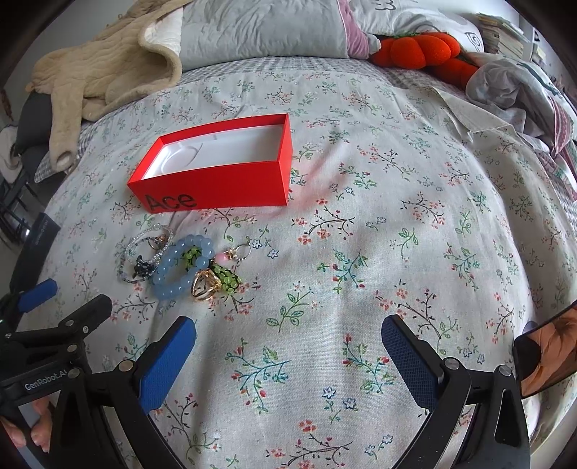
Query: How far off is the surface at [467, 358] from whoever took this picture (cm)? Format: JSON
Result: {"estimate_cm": 12.7}
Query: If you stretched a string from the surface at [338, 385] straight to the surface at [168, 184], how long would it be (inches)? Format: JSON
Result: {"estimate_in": 9.2}
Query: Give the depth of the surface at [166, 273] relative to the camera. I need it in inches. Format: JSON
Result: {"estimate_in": 7.8}
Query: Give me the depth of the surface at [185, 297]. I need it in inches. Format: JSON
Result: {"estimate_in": 7.0}
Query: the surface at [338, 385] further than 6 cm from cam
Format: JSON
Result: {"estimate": true}
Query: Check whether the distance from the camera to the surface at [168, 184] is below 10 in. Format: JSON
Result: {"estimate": true}
